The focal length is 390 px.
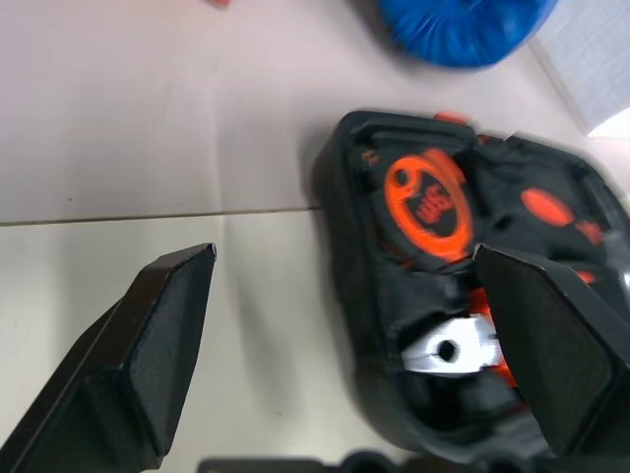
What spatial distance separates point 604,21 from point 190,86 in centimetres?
38.9

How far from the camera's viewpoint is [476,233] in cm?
17.1

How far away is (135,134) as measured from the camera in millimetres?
140

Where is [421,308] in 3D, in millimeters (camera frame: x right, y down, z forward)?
(39, 26, 142)

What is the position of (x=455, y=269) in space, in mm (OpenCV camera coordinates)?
(56, 12, 156)

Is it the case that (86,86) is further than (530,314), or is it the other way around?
(86,86)

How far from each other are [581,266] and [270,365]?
0.164m

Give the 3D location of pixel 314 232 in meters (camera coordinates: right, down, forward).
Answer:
(0.000, -0.003, 0.164)

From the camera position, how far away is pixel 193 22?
0.566 feet

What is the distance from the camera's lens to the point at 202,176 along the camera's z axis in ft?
0.479

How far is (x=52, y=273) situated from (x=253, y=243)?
64 millimetres

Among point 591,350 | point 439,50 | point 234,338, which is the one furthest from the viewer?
point 439,50

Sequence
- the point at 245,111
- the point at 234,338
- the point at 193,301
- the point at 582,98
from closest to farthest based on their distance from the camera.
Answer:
the point at 193,301 → the point at 234,338 → the point at 245,111 → the point at 582,98

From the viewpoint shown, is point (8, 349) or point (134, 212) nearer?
point (8, 349)

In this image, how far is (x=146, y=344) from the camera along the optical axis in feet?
0.211

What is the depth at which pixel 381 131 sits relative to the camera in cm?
17.0

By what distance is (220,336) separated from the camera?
0.127 m

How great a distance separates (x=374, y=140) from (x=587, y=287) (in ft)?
0.368

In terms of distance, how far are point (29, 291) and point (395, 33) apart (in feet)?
0.729

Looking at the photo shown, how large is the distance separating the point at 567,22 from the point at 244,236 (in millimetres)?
407

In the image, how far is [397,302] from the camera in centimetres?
13.8

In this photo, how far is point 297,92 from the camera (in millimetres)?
187
